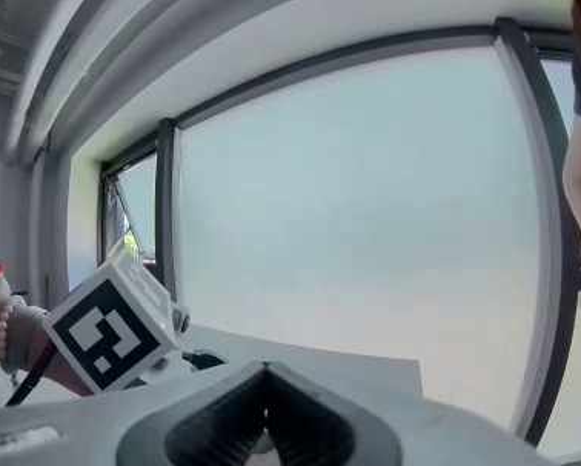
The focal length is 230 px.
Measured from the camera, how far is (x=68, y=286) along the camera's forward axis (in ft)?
4.222

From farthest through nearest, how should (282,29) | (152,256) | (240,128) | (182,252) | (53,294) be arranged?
1. (53,294)
2. (152,256)
3. (182,252)
4. (240,128)
5. (282,29)

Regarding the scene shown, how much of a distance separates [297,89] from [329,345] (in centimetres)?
111.2

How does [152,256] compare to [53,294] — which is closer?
[152,256]

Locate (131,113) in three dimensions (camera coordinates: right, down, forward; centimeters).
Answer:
(-87.4, -68.8, 105.6)

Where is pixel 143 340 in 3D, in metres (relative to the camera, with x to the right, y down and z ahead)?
(-0.088, 0.065, 0.117)

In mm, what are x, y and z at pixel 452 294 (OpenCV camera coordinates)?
(550, 200, 695)

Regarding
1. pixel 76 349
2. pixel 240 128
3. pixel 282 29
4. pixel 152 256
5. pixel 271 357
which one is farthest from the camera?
pixel 152 256

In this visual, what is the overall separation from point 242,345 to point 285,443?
1.771 ft

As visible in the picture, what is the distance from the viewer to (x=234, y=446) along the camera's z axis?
7.4cm

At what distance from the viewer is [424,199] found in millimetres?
755

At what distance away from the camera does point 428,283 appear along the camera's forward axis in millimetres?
733

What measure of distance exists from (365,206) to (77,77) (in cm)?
161.9

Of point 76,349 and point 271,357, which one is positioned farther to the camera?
point 271,357

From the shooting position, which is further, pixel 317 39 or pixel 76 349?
pixel 317 39

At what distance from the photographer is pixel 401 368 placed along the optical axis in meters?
0.409

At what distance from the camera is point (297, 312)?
0.930 m

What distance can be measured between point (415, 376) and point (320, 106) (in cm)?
98.5

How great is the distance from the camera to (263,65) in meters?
0.905

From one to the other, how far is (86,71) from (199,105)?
2.353 feet

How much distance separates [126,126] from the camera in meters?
1.184

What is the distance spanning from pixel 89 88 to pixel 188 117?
73.2 centimetres

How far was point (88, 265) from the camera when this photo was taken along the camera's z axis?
1432 millimetres
